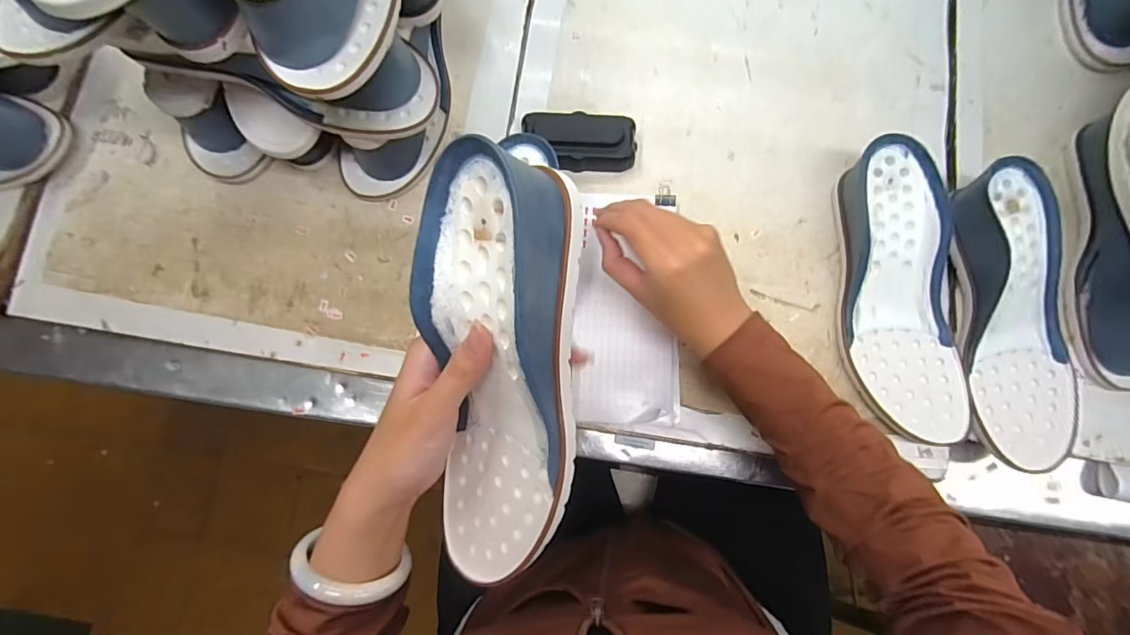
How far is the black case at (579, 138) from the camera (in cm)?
45.9
